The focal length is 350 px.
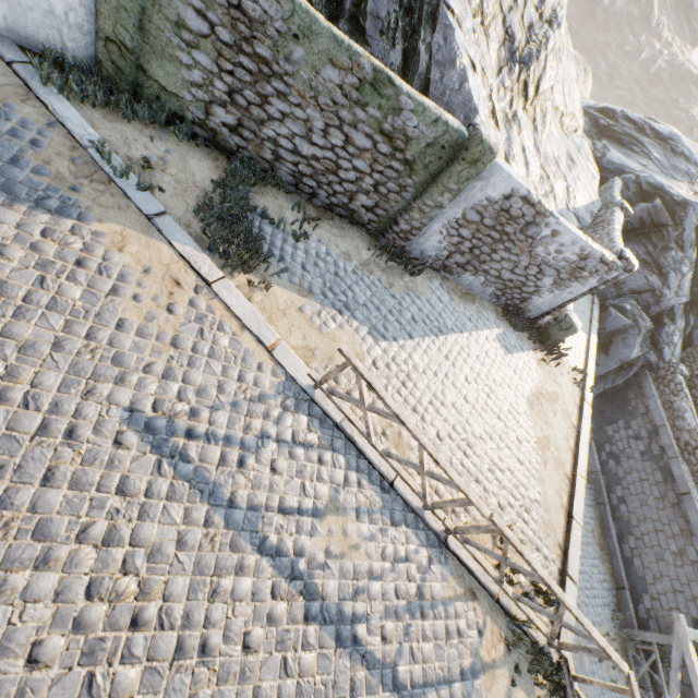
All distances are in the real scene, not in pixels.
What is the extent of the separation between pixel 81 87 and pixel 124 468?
636 cm

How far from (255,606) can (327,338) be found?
4.21 metres

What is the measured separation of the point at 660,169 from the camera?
65.7 feet

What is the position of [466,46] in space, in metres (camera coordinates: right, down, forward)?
(2.77, -7.16, 8.26)

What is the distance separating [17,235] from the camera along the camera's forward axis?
15.0 ft

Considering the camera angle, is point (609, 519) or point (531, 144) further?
point (609, 519)

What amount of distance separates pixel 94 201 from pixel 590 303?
1899cm

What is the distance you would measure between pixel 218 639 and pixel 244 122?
8.20 metres

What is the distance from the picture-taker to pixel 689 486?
13.6m

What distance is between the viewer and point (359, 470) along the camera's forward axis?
5.87 meters

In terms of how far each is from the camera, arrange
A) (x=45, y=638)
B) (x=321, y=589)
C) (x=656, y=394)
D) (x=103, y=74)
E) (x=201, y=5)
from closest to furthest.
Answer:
(x=45, y=638) → (x=321, y=589) → (x=201, y=5) → (x=103, y=74) → (x=656, y=394)

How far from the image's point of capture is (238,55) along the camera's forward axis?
5.87 metres

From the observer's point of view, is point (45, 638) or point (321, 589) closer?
point (45, 638)

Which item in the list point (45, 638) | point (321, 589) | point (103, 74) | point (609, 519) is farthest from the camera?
point (609, 519)

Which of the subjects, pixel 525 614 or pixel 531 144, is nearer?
pixel 525 614

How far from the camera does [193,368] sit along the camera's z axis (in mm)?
5086

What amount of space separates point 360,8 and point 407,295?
6.24 metres

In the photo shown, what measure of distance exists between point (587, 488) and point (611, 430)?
3.21 m

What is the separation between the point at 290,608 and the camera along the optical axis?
447 cm

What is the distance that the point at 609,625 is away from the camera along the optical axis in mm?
12625

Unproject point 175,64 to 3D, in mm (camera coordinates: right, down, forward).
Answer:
(-3000, -4900, 6020)

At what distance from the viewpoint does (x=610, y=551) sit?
567 inches

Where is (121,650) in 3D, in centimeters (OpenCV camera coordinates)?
(-228, 303, 351)
